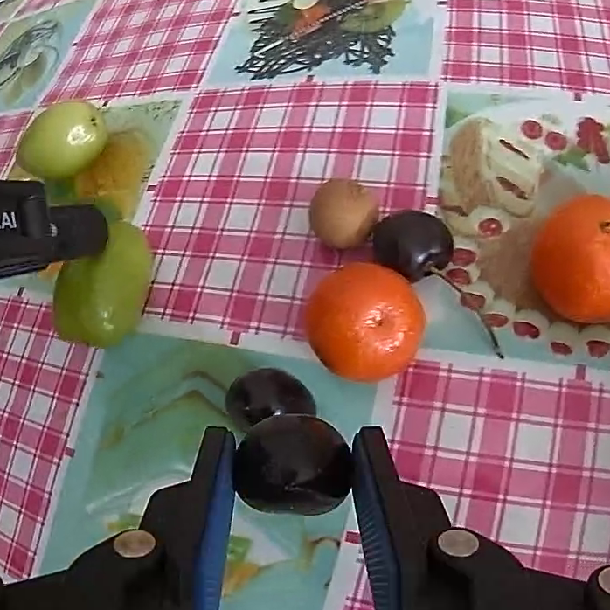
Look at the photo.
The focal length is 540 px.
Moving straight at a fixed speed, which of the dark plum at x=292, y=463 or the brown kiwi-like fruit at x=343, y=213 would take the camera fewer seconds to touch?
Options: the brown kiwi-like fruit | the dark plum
the dark plum
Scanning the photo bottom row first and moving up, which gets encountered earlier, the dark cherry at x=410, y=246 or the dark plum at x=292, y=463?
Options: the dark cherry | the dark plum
the dark plum
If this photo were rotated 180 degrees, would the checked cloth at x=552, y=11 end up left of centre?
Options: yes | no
yes
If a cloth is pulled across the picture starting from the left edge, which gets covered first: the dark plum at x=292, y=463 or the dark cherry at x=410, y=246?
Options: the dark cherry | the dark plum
the dark plum
